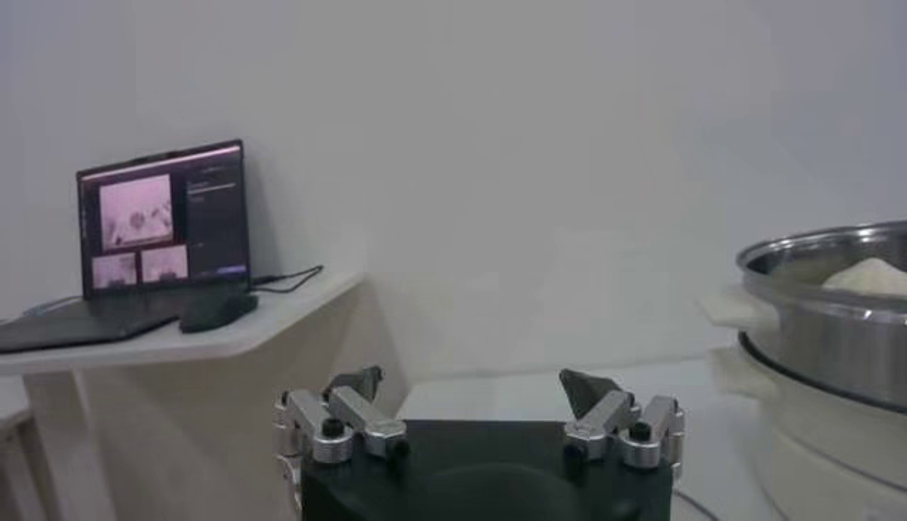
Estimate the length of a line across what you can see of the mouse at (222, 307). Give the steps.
Physical size ≈ 9.5 cm
Endpoints: (181, 320), (257, 298)
Size in the image = √((257 − 181)² + (320 − 298)²) = 79 px
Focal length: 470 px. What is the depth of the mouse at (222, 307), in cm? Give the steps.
Depth = focal length × physical size / size in the image = 470 × 9.5 / 79 = 56.5 cm
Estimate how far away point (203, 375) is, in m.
0.93
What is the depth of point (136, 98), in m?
0.86
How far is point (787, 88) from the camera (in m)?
0.65
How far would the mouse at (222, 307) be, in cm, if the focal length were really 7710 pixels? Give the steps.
Depth = focal length × physical size / size in the image = 7710 × 9.5 / 79 = 927.2 cm
